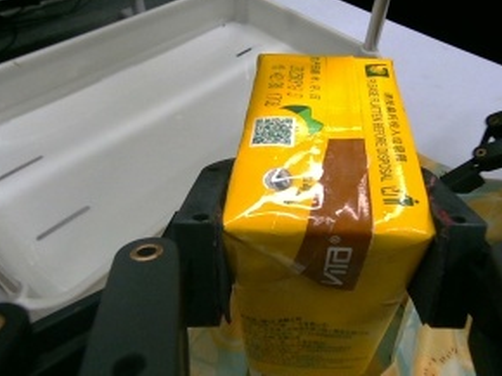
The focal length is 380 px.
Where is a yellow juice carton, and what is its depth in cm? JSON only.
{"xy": [329, 224], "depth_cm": 7.2}
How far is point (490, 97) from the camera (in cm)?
42.0
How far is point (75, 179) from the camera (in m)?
0.264
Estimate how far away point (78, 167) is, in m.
0.272
